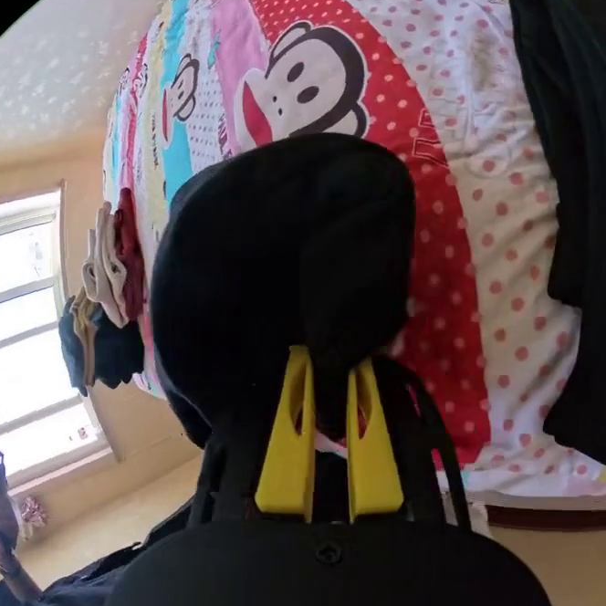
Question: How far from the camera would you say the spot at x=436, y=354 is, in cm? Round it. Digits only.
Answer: 17

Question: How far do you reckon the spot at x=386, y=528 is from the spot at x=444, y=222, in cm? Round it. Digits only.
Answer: 18

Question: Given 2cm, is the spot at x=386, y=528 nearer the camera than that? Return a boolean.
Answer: false

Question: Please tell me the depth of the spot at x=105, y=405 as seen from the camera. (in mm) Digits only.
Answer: 1319

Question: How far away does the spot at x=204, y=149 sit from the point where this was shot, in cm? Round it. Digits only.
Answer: 37

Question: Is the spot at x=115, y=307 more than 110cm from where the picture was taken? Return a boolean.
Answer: false

